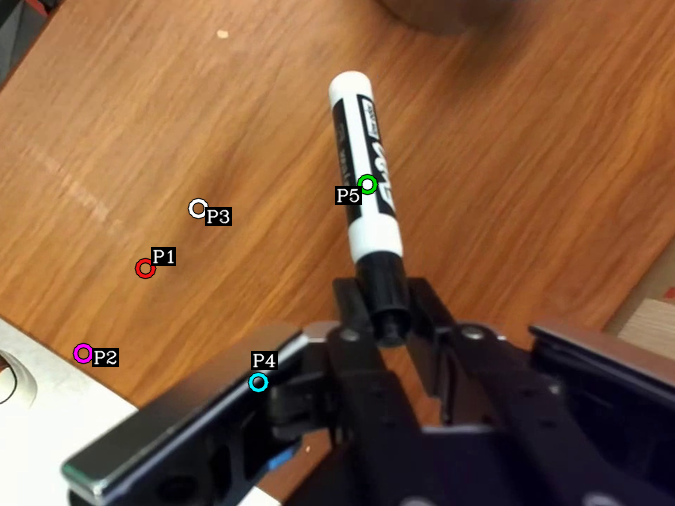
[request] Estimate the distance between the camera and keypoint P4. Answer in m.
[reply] Approximately 0.106 meters.
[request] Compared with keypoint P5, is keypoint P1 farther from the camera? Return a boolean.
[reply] True
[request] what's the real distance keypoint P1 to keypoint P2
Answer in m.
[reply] Approximately 0.058 meters.
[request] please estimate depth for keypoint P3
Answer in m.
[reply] Approximately 0.268 meters.
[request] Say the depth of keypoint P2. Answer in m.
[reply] Approximately 0.268 meters.
